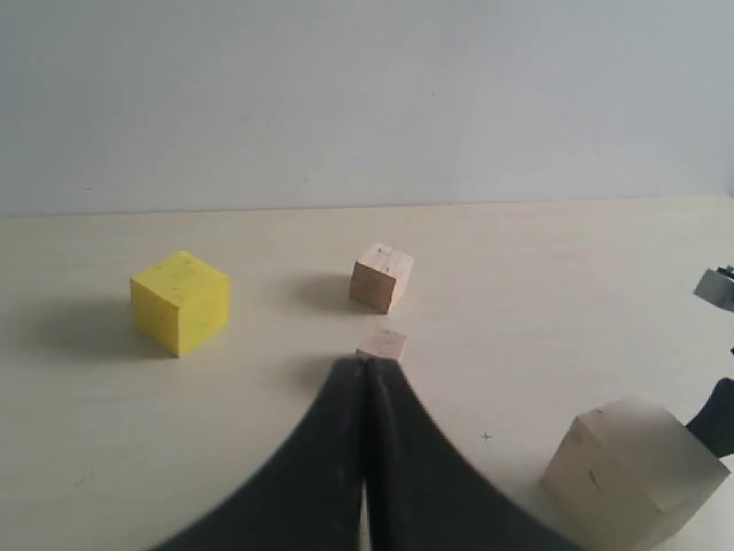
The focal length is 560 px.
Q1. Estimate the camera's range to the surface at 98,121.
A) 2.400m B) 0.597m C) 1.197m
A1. B

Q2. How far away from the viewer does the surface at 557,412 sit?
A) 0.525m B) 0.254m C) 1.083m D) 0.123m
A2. A

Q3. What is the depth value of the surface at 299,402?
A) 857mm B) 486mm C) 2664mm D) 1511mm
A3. B

